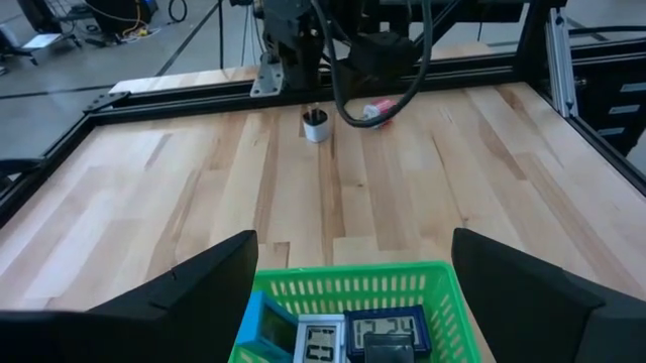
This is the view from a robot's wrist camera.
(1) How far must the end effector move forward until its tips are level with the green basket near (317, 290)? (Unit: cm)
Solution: Still 11 cm.
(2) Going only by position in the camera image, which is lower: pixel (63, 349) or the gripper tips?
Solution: In the camera image, pixel (63, 349) appears lower than the gripper tips.
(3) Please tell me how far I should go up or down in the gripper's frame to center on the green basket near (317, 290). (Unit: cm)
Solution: It's 11 cm down.
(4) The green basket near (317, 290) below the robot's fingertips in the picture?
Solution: Yes.
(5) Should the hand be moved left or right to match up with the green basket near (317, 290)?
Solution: For the green basket near (317, 290), it's left.
